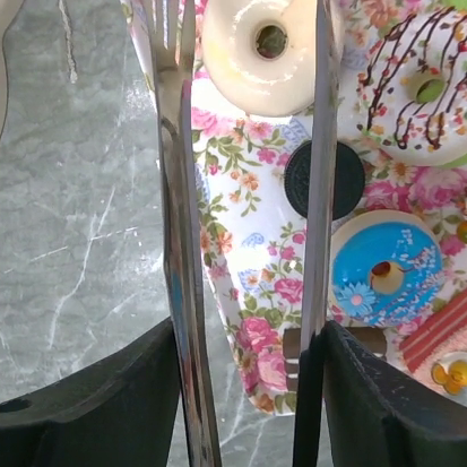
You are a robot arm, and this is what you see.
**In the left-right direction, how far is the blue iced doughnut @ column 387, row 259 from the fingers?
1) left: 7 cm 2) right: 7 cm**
2

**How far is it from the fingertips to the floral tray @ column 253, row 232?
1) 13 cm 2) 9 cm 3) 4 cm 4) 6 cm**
1

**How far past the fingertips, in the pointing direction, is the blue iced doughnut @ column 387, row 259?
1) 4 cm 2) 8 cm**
2

